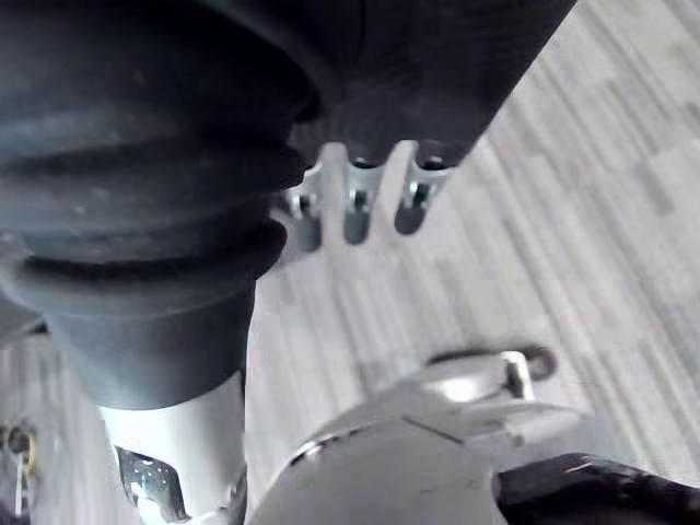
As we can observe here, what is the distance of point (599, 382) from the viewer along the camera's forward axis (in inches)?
19.57

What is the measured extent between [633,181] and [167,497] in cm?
70.3

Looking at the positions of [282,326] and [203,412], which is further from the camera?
[282,326]

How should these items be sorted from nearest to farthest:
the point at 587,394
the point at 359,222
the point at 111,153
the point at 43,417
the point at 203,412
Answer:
the point at 111,153, the point at 203,412, the point at 359,222, the point at 587,394, the point at 43,417

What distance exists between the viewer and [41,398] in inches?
39.87

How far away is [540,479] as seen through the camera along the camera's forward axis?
3.89 inches

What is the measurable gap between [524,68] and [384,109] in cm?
3.4

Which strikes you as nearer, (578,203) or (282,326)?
(578,203)

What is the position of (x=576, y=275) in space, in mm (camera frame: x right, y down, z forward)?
(377, -1, 529)

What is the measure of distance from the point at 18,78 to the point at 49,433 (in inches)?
53.46

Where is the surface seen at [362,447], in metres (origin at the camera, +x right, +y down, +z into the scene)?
(0.006, 0.051, 0.097)

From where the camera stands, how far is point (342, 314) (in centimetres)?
65.8

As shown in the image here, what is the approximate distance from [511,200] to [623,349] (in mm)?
287

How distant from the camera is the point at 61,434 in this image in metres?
0.950

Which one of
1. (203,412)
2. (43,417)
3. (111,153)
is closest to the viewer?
(111,153)

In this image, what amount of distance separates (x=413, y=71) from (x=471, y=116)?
0.027 meters

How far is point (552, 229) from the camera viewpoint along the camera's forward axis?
0.551 m

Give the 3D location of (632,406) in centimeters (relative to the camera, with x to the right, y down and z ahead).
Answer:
(42.5, 19.1, 47.7)

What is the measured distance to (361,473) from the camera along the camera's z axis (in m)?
0.084

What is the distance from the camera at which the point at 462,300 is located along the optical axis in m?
0.582

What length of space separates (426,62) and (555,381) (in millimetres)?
588

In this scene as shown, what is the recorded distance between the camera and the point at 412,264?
2.036 feet

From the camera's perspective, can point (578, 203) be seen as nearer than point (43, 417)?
Yes
